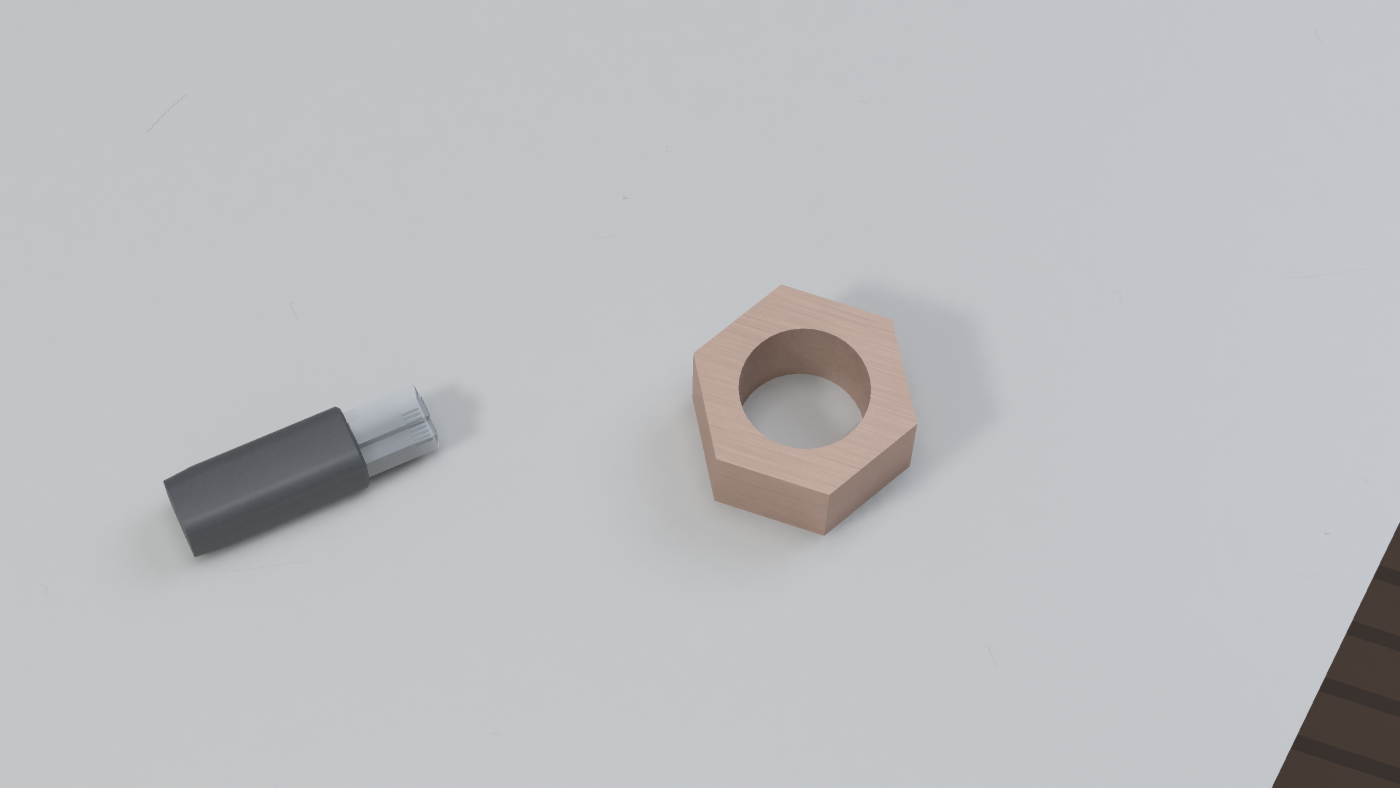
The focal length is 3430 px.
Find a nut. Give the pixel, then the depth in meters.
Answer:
(824,352), 0.658 meters

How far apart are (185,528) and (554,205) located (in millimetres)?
102

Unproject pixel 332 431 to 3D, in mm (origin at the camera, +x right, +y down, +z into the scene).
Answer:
(-69, 7, 648)

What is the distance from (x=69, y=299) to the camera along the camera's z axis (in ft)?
2.210

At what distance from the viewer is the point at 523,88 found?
0.695 meters

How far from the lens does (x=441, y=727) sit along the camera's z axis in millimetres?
638

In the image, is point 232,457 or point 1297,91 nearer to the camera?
point 232,457

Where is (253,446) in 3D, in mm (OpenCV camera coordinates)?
(-84, 10, 647)

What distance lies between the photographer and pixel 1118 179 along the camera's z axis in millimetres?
688

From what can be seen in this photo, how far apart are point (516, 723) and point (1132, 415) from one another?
134 millimetres

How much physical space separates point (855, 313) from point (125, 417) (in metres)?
0.143

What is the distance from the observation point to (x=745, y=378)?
2.151 ft

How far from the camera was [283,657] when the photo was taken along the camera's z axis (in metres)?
0.643

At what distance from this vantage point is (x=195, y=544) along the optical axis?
2.108 ft

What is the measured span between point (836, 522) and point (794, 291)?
0.045 meters

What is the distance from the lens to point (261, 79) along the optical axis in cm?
69.5

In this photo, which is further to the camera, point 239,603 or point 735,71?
point 735,71
